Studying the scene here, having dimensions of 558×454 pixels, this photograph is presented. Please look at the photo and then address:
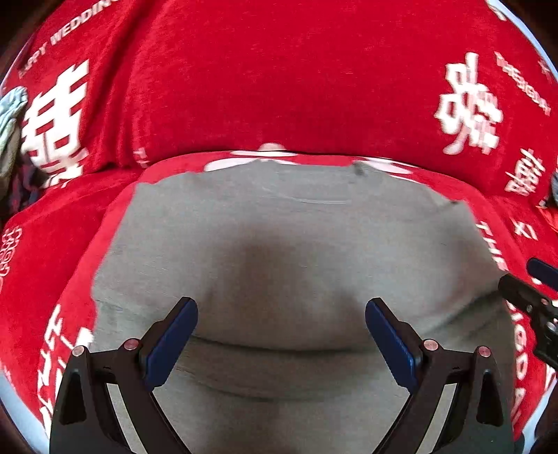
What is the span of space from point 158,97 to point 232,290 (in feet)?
0.99

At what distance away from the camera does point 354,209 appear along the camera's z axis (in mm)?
220

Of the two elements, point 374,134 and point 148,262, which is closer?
point 148,262

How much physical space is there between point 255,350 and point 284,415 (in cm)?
5.0

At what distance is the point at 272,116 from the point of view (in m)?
0.26

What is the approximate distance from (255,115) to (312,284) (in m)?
0.24

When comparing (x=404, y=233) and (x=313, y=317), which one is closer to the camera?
(x=313, y=317)

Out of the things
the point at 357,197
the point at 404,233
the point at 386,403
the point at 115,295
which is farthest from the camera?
the point at 357,197

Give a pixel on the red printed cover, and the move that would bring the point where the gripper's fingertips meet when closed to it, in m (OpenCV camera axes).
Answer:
[279, 87], offset (-0.002, -0.229, 0.099)

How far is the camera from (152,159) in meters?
0.33

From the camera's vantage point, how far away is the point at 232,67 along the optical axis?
0.688ft

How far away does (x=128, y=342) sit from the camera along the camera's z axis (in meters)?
0.06

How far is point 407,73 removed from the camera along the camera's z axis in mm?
193

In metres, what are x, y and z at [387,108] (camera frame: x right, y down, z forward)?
(0.149, -0.182, 0.235)

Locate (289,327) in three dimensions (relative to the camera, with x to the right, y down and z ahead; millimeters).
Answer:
(6, 62, 140)

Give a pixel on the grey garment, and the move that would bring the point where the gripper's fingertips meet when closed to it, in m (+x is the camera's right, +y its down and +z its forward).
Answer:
(289, 251), offset (0.007, -0.023, 0.052)

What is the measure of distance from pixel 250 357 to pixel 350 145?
306mm

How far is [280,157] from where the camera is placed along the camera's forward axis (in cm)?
30.8

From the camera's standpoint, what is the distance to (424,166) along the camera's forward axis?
31.4 centimetres
